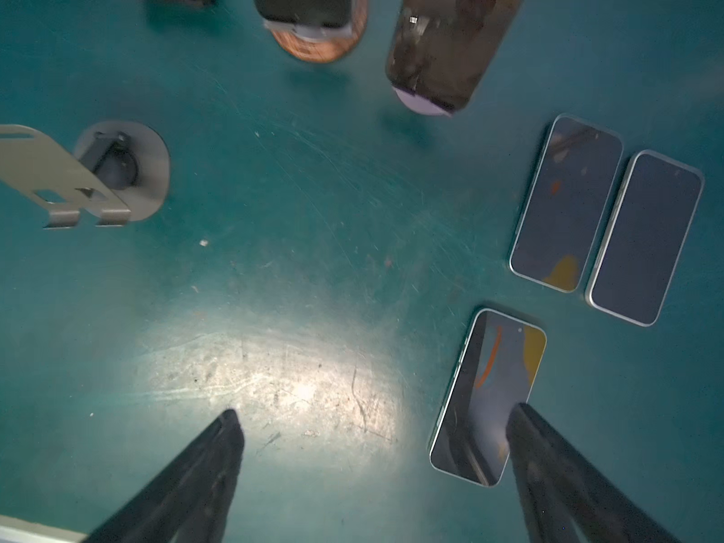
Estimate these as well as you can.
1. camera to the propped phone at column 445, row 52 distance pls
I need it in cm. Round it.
21 cm.
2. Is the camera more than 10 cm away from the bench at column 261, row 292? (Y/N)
Y.
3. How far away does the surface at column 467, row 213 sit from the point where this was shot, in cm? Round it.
28 cm.
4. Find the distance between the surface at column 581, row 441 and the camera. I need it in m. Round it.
0.30 m.
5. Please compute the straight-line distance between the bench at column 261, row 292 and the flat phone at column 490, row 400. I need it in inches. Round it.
9 in.
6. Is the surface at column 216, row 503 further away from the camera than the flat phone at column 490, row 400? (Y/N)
N.
